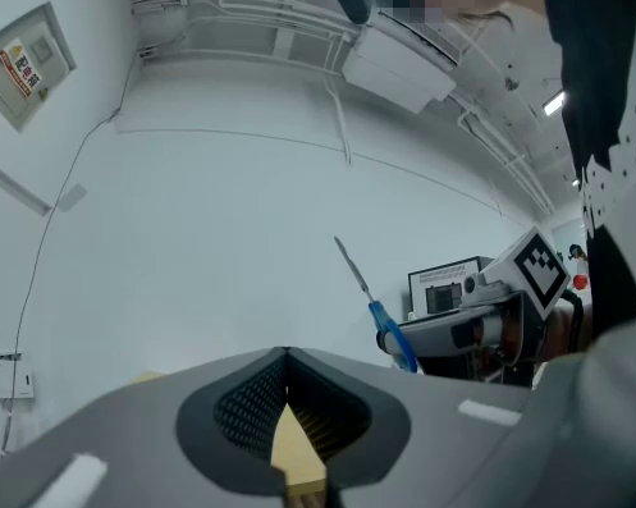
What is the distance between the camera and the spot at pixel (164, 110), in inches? 35.8 inches
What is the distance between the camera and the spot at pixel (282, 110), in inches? 49.1 inches
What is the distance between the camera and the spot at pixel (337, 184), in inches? 47.6 inches
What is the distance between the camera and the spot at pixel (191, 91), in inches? 40.2 inches
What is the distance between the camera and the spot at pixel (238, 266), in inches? 34.1 inches
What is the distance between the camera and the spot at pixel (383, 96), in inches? 59.9 inches
